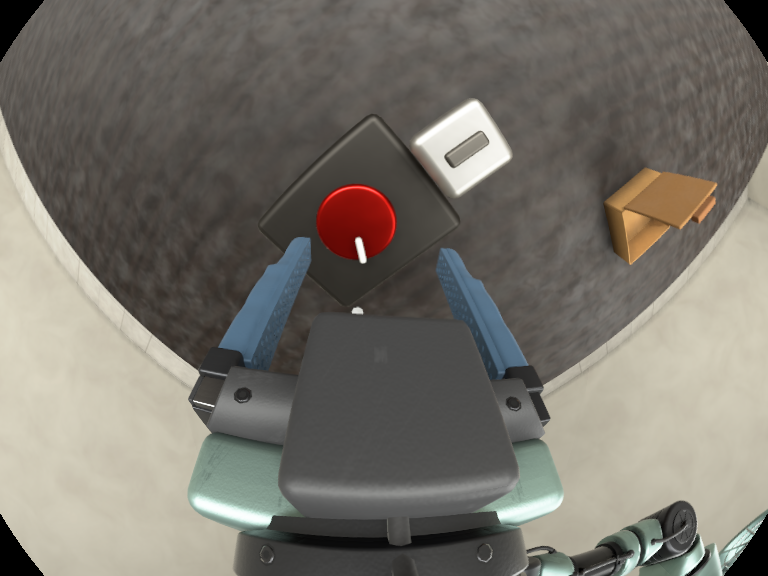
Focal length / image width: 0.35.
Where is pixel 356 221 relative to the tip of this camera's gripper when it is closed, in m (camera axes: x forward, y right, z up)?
(0.039, -0.016, 0.031)

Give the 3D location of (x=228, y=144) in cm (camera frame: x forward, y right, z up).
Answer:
(27.7, -20.5, 18.9)

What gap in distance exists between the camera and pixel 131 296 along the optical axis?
15.65 inches

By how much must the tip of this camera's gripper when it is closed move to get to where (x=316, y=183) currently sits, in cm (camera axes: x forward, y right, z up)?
(2.5, -4.6, 5.9)

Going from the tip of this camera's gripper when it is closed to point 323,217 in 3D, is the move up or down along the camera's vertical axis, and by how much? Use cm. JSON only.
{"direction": "up", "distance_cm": 3.4}

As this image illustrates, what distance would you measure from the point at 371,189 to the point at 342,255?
0.061 meters

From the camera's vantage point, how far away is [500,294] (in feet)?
1.383

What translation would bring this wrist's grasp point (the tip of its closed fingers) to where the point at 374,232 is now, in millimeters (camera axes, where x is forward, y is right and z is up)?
(45, -2, 23)

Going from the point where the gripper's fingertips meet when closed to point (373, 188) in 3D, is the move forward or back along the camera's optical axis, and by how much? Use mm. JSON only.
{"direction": "forward", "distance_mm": 27}

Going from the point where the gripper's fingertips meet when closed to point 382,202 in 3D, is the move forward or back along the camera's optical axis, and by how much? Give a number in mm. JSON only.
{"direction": "forward", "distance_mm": 32}

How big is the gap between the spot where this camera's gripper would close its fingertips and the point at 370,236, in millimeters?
51

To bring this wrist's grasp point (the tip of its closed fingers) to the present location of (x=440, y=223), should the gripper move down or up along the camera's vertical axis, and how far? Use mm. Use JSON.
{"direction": "up", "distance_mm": 32}

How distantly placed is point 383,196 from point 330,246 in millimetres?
60

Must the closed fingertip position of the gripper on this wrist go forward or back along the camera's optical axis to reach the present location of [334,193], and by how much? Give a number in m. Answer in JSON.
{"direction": "forward", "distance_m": 0.027}

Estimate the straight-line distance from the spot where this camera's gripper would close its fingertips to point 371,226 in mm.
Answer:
51

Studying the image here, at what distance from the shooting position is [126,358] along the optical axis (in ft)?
4.613

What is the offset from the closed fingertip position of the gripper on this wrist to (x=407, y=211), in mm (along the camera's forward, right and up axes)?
(40, 24, 40)

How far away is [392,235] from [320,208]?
2.43 inches

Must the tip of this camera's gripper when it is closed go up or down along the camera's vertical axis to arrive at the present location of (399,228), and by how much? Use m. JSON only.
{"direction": "up", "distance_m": 0.027}

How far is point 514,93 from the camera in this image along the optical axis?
0.252 meters
